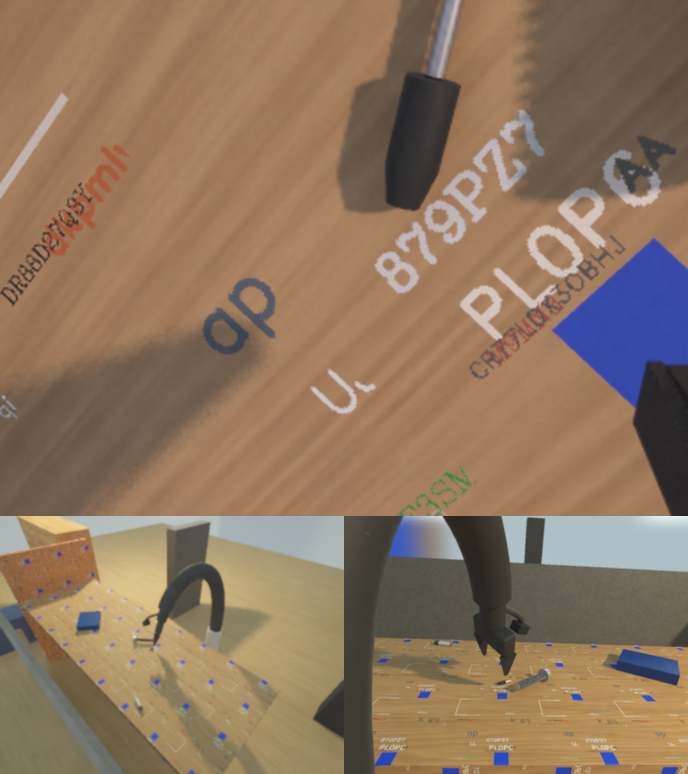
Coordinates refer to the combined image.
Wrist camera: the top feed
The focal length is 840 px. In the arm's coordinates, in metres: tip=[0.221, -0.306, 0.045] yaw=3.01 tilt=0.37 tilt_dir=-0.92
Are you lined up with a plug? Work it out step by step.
Plug: pixel (426, 107)
Where the gripper would land: (396, 245)
Gap right in the image ≈ 0.007 m
Gap up in the image ≈ 0.027 m
Image right, in the arm's axes = (cos(yaw), sin(yaw)) = (cos(3.01), sin(3.01)) = (-0.991, 0.131)
Image up, in the arm's axes = (-sin(yaw), cos(yaw)) = (-0.131, -0.991)
Move = gap right × image right + gap up × image up = 0.007 × (-0.991, 0.131) + 0.027 × (-0.131, -0.991) = (-0.010, -0.026) m
New position = tip + move = (0.221, -0.306) + (-0.010, -0.026) = (0.211, -0.332) m
Length of the move = √((-0.010)² + (-0.026)²) = 0.028 m
Lined up (within 0.02 m)? 0.028 ≥ 0.02, so no
